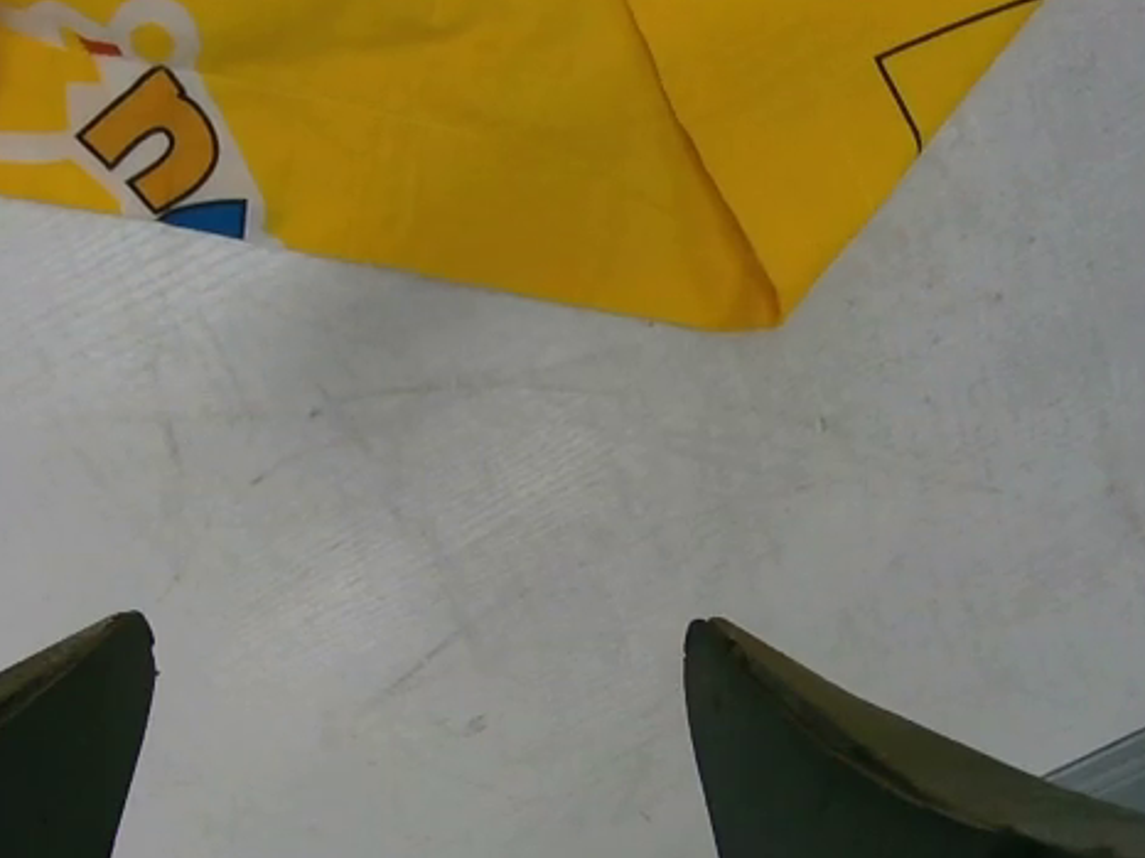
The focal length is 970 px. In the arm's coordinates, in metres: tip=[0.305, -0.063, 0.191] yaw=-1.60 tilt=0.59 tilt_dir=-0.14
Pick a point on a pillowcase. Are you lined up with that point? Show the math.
Pillowcase: pixel (497, 158)
Spot straight below the gripper: (404, 418)
Error right in the image ≈ 0.029 m
Error up in the image ≈ 0.080 m
Image right, in the arm's axes = (cos(yaw), sin(yaw)) = (cos(-1.60), sin(-1.60)) = (-0.029, -1.000)
Image up, in the arm's axes = (-sin(yaw), cos(yaw)) = (1.000, -0.029)
Move = error right × image right + error up × image up = 0.029 × (-0.029, -1.000) + 0.080 × (1.000, -0.029) = (0.079, -0.031) m
Goal = tip + move = (0.305, -0.063) + (0.079, -0.031) = (0.384, -0.094) m
Length of the move = √(0.079² + (-0.031)²) = 0.085 m
Lined up (within 0.02 m)? 0.085 ≥ 0.02, so no
